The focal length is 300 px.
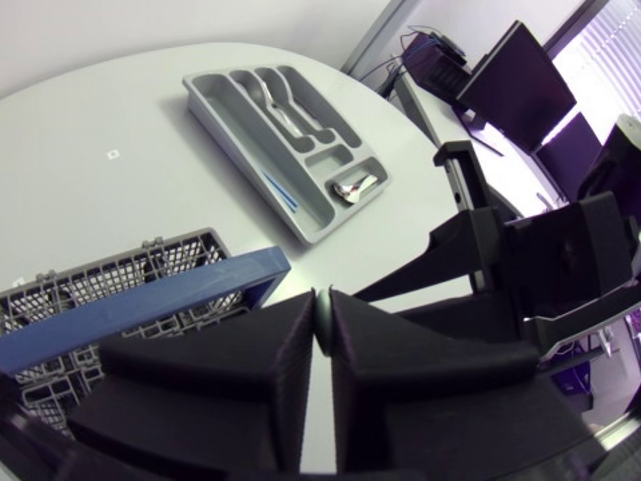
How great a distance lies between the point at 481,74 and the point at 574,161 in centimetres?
83.9

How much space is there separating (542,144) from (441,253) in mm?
1724

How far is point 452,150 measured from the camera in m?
0.156

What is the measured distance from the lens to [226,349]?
0.051 metres

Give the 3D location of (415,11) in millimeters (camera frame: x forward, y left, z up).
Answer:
(1113, -468, 1110)

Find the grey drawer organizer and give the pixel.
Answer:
(291, 134)

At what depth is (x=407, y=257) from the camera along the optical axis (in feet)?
1.813

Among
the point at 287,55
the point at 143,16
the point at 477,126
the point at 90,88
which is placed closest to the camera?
the point at 90,88

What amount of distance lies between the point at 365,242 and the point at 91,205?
430 mm

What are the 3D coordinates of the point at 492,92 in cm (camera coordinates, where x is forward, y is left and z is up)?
(100.1, -71.6, 60.1)

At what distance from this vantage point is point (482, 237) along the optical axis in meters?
0.137

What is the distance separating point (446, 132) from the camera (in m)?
1.026

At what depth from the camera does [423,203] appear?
67.5cm

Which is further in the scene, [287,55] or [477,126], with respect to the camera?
[477,126]

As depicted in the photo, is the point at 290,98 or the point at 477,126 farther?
the point at 477,126

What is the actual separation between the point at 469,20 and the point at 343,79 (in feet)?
3.632

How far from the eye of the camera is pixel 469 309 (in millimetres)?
131

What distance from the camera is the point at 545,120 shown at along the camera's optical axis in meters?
1.122
